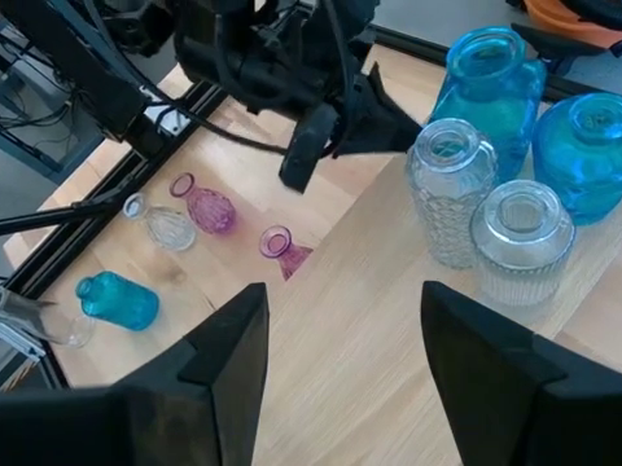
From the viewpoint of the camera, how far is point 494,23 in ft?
5.467

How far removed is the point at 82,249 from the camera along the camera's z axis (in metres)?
0.732

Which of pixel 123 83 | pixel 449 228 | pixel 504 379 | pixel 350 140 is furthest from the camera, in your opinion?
pixel 123 83

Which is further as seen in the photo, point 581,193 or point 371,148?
point 371,148

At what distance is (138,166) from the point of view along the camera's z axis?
75.7 centimetres

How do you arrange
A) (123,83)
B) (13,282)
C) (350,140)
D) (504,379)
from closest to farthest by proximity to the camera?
1. (504,379)
2. (350,140)
3. (123,83)
4. (13,282)

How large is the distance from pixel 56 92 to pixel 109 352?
2.372 meters

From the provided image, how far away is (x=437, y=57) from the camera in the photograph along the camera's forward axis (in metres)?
0.623

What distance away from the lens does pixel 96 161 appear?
0.829 meters

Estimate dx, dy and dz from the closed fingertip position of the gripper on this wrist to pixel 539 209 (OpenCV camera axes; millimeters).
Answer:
(106, -30, 104)

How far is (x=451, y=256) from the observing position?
31.1 centimetres

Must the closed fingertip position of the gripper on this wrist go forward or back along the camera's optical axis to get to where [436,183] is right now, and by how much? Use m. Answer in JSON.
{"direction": "forward", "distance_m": 0.136}

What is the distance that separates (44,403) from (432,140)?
250 millimetres

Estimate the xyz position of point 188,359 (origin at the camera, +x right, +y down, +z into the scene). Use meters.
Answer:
(-0.020, 0.021, 0.069)

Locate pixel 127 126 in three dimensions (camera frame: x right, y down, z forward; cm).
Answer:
(-29.8, -17.4, 68.0)

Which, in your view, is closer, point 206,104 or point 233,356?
point 233,356

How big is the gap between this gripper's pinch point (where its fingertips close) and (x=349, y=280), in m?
0.261

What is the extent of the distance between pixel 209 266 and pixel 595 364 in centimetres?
58.6

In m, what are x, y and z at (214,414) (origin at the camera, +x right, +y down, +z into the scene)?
(-0.014, 0.026, 0.061)

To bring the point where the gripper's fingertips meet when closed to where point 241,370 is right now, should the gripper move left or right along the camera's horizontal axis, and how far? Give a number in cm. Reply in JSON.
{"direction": "left", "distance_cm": 2.3}

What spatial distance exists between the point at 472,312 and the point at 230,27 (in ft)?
0.864

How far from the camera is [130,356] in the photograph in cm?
59.7

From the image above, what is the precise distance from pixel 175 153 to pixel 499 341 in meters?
0.760

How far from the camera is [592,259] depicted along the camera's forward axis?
300mm

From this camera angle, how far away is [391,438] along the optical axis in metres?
0.302

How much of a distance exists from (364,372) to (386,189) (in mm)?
165

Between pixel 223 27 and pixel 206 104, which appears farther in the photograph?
pixel 206 104
